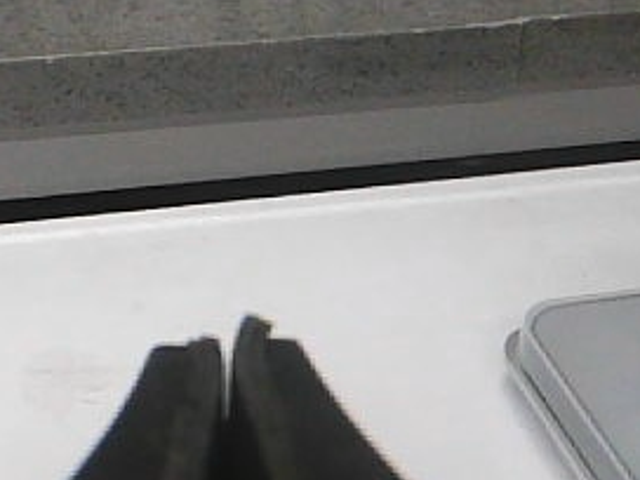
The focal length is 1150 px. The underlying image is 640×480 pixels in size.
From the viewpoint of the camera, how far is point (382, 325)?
54.5 cm

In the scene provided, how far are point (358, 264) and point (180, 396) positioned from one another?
480 millimetres

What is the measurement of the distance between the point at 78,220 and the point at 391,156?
177 millimetres

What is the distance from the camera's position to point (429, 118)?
64.0 cm

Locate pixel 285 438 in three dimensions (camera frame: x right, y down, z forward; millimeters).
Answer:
(-3, 16, 98)

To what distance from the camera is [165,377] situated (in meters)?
0.111

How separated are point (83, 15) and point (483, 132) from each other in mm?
232

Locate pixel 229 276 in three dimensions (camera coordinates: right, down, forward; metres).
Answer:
(-0.045, 0.018, 0.571)

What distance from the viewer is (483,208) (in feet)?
2.084

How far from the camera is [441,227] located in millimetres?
618

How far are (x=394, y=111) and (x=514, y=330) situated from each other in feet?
0.487

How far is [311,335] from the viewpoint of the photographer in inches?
21.09

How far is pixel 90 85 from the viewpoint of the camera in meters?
0.566

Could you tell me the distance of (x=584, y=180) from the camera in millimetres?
663

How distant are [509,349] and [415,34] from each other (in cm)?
18.1

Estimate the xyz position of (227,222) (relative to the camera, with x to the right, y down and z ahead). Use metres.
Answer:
(-0.049, -0.009, 0.611)

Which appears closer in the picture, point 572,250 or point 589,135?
point 572,250

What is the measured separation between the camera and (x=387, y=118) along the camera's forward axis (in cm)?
63.3

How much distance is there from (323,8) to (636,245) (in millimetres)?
204
